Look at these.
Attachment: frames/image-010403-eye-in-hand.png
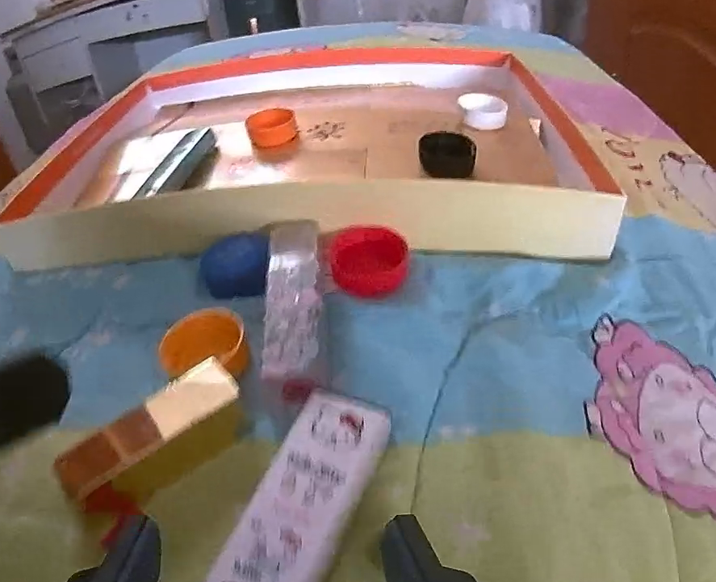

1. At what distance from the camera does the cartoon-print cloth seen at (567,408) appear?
0.146 m or so.
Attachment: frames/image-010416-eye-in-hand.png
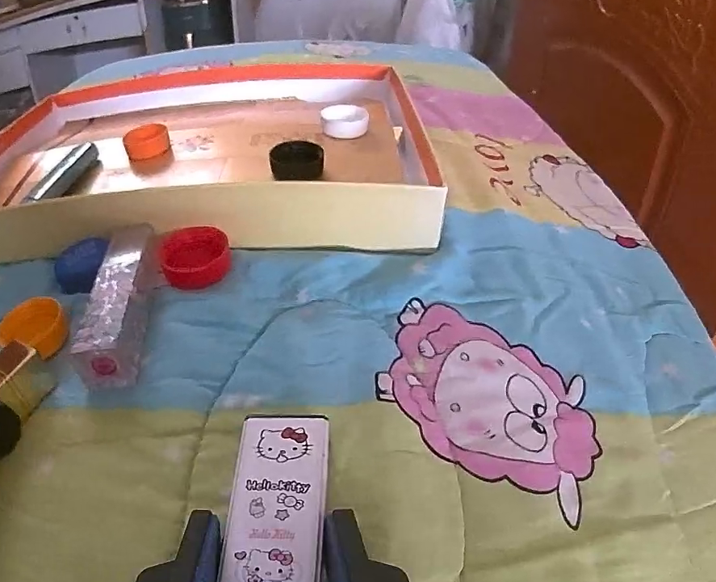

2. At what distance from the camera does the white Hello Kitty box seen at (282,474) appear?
Depth: 0.118 m.
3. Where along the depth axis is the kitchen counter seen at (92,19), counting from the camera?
The depth is 1.416 m.
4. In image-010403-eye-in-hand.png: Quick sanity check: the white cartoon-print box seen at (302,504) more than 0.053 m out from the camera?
Yes.
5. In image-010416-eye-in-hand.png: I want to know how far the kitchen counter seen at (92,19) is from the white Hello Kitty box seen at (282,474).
Roughly 1.889 m in a straight line.
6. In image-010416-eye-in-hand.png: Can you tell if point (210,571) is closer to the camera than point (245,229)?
Yes.
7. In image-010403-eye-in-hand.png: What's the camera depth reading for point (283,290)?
It's roughly 0.168 m from the lens.
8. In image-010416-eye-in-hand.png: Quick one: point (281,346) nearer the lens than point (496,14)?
Yes.
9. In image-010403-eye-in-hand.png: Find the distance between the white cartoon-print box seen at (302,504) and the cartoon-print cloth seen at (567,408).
About 0.089 m.
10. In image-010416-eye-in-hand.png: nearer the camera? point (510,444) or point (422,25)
Looks like point (510,444).
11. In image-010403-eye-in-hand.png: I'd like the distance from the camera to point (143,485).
I'd say 0.126 m.
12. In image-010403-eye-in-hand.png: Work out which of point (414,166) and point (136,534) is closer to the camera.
I'd say point (136,534).
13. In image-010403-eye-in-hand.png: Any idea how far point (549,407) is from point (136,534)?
My estimate is 0.123 m.
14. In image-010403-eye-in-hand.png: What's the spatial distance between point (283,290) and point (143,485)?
My estimate is 0.078 m.
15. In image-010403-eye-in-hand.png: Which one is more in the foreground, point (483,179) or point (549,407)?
Point (549,407) is in front.
